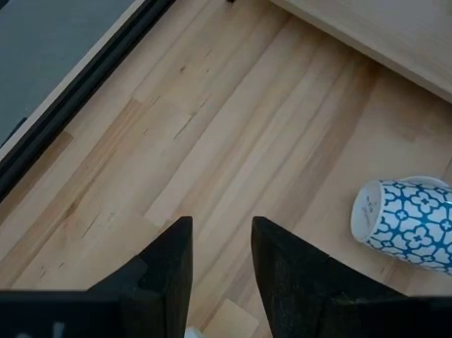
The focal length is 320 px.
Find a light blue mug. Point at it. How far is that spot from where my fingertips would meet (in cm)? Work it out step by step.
Where the fingertips would meet: at (228, 234), depth ≈ 11.0 cm
Light blue mug: at (436, 225), depth ≈ 27.1 cm
Forward = object depth − fingertip depth = 27.1 − 11.0 = 16.1 cm
Right of the fingertips ≈ 19.6 cm
Down from the fingertips ≈ 2.1 cm
Distance = √(forward² + right² + down²) = √(16.1² + 19.6² + 2.1²) = 25.5 cm
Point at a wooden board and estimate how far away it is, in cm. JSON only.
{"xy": [436, 39], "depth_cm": 35.2}
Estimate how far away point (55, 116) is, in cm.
34.8
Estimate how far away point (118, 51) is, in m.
0.367
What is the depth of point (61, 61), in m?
1.299
